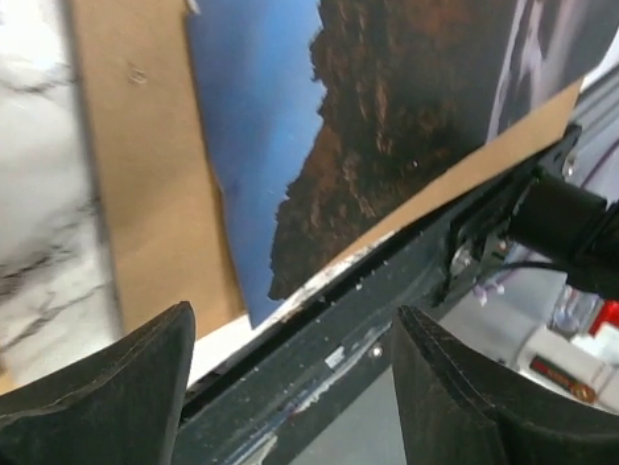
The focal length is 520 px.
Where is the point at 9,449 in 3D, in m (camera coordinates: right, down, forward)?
(-0.035, 0.026, 0.060)

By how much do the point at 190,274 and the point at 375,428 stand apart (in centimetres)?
33.1

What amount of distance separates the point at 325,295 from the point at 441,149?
105mm

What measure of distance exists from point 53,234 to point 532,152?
0.37m

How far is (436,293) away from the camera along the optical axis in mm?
404

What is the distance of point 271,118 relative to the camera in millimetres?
186

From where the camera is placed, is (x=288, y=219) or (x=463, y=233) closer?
(x=288, y=219)

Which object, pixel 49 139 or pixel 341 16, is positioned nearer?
pixel 49 139

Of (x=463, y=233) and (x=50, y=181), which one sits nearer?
(x=50, y=181)

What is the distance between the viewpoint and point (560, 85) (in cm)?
38.6

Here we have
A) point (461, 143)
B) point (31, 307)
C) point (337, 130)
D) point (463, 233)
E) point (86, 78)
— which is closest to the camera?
point (86, 78)

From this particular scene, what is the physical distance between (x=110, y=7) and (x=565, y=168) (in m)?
0.46

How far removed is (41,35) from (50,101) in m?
0.02

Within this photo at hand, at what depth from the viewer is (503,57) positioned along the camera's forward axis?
11.66 inches

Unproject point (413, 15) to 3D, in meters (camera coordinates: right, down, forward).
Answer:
(0.044, -0.091, 0.219)

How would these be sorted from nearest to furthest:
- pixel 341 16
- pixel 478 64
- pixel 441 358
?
1. pixel 441 358
2. pixel 341 16
3. pixel 478 64

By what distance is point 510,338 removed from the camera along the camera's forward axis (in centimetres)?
71.2

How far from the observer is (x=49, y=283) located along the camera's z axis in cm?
15.6

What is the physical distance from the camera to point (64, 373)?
0.305 feet

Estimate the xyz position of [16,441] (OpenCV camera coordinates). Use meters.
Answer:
(-0.035, 0.025, 0.061)

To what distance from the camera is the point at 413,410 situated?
0.12m

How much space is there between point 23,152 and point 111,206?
1.16 inches

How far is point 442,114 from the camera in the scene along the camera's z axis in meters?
0.28
